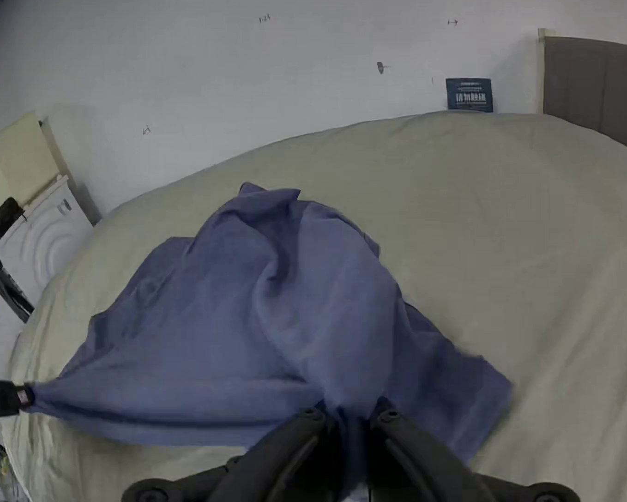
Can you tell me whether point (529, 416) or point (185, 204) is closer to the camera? Point (529, 416).
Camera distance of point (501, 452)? Around 9.6 centimeters.
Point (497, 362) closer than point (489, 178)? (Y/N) Y.
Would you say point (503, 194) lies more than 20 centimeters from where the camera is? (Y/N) Y.
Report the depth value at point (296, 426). Around 7.7 centimeters.
